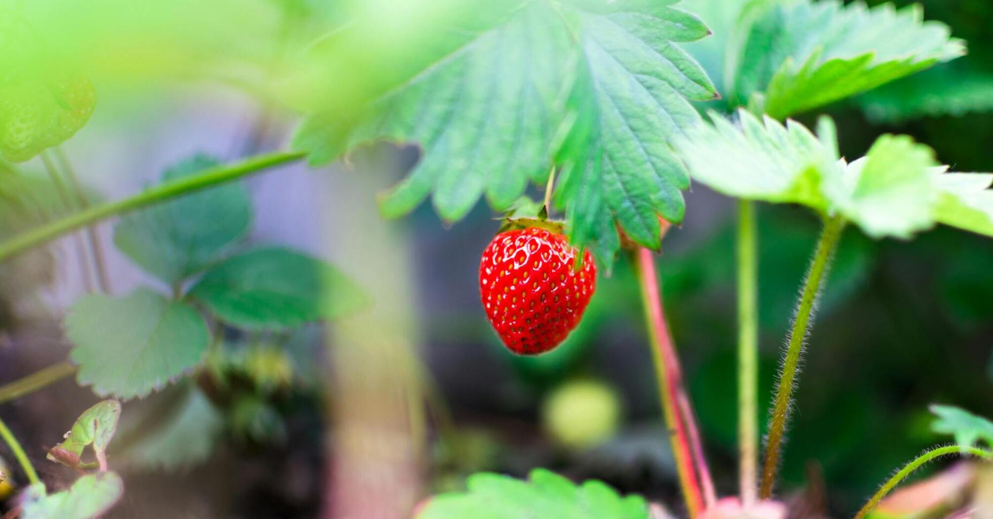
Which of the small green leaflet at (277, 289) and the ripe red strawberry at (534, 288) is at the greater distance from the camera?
The small green leaflet
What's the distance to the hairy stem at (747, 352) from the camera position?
21.2 centimeters
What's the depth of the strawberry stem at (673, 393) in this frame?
20.2 centimeters
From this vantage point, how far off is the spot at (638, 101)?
16.3 centimeters
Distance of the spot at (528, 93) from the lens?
16.0 centimeters
